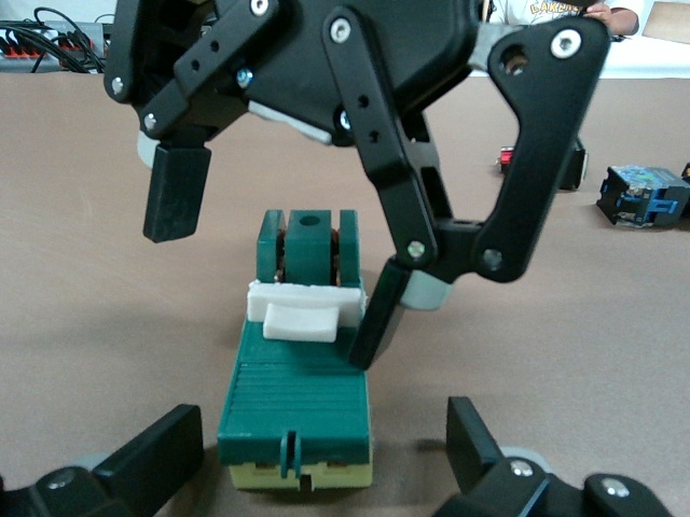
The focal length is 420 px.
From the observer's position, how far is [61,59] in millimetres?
635

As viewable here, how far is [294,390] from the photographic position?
12.9 cm

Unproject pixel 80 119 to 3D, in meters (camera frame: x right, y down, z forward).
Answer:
(-0.292, -0.157, 0.452)

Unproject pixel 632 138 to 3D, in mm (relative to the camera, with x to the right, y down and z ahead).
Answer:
(299, -132, 436)

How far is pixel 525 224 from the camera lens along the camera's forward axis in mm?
98

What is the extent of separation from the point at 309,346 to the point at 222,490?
0.175 feet

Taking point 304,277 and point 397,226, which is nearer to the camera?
point 397,226

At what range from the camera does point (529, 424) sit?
0.15 metres

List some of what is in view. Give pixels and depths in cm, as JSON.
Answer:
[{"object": "white lever", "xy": [305, 312], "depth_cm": 13.6}]

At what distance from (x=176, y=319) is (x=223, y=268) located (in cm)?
4.4

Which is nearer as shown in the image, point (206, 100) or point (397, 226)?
point (397, 226)

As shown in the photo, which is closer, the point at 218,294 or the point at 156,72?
the point at 156,72

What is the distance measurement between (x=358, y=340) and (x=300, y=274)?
1.84 inches

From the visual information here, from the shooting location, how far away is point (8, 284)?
216 mm

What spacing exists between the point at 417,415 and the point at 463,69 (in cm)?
11.9

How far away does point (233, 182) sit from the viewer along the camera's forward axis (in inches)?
12.80

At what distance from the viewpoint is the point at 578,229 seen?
0.28m

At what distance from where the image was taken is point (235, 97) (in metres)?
0.14
